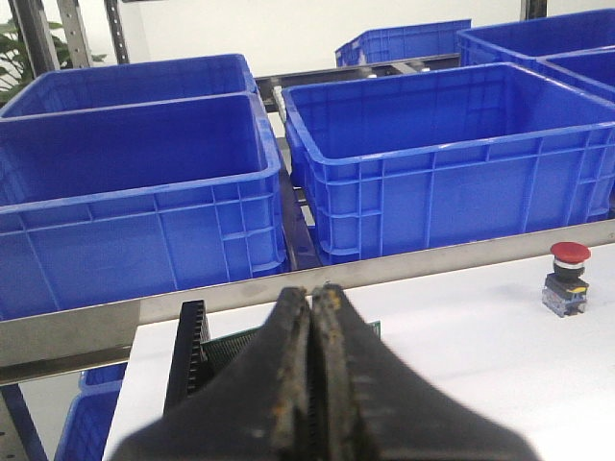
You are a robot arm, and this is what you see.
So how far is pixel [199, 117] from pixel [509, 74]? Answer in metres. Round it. 0.56
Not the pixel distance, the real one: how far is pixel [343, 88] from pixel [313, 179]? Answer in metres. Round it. 0.29
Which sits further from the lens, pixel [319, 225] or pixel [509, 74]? pixel [509, 74]
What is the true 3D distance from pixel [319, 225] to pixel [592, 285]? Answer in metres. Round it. 0.34
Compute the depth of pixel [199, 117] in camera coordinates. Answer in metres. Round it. 0.79
